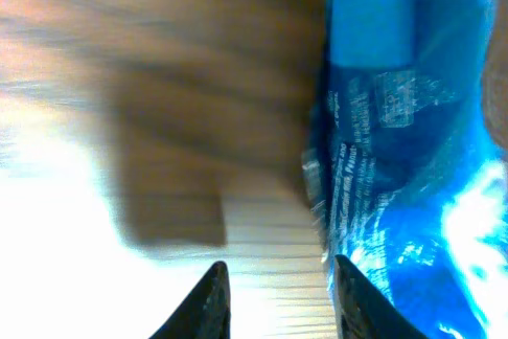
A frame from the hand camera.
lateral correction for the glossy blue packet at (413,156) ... right
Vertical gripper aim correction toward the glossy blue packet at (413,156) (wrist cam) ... up
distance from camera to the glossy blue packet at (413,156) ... 106 mm
